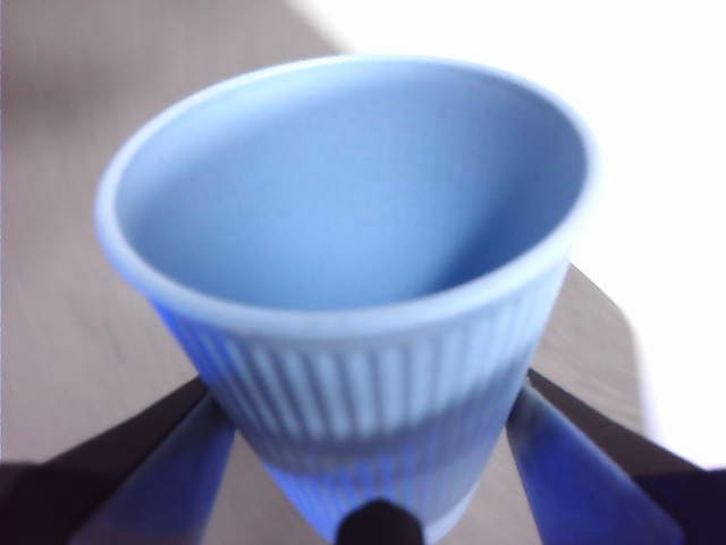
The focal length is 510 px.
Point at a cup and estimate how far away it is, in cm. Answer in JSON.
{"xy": [353, 285], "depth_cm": 14.2}
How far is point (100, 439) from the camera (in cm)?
8.7
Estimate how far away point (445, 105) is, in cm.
11.0
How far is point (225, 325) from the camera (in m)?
0.061
